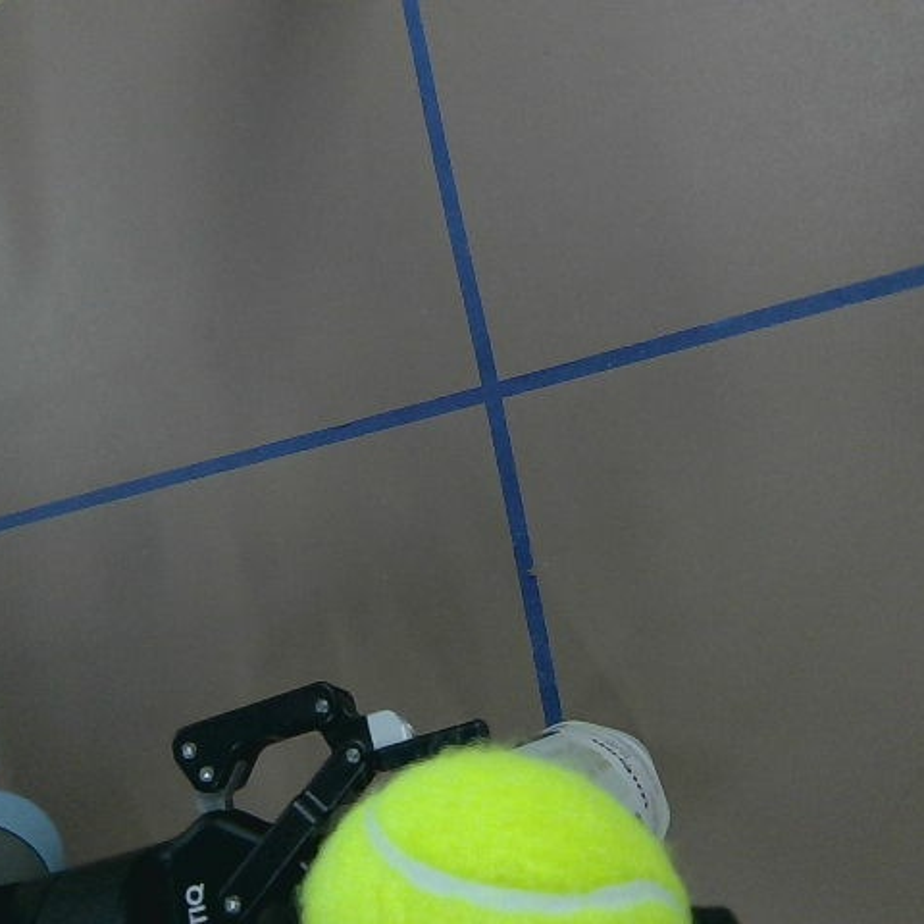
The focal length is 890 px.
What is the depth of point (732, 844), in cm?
43.2
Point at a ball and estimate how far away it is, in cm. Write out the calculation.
Location: (486, 832)
Edges: (330, 834), (651, 834)
Apparent size = 651 − 330 = 321 px
Physical size ≈ 5.3 cm
Depth = focal length × physical size ÷ apparent size = 890 × 5.3 ÷ 321 = 14.7 cm
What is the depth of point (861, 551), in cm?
42.5
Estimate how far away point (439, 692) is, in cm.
49.5
